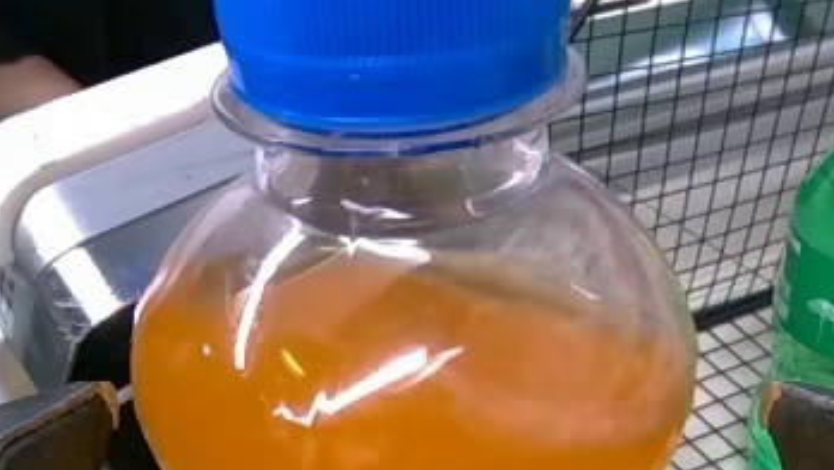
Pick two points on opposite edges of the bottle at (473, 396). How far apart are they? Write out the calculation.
True span ≈ 5.3 cm
Opposite edges: (137, 396), (691, 396)
Apparent span = 691 - 137 = 554 px
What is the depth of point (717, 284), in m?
0.429
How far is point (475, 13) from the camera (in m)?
0.065
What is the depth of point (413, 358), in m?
0.079
